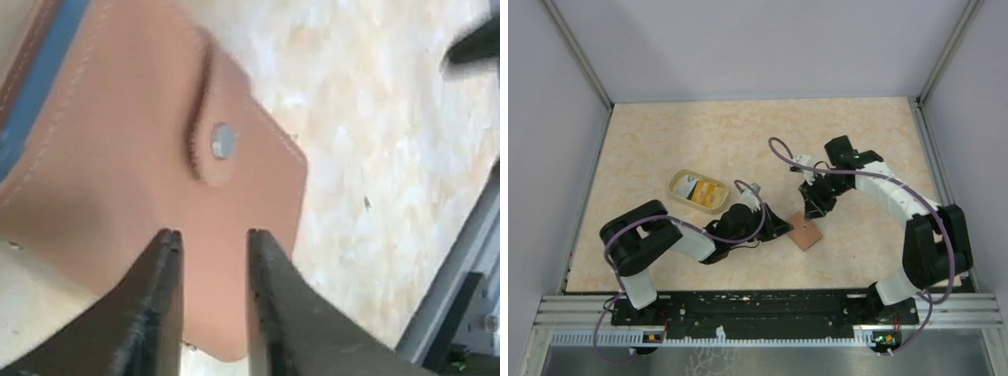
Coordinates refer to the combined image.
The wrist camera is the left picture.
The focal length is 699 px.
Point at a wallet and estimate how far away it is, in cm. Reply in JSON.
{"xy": [121, 133], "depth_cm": 16.0}
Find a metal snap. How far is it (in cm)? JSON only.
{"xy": [223, 142], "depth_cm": 18.8}
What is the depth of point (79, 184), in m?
0.151
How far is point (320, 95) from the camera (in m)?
0.295
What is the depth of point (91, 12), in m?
0.156
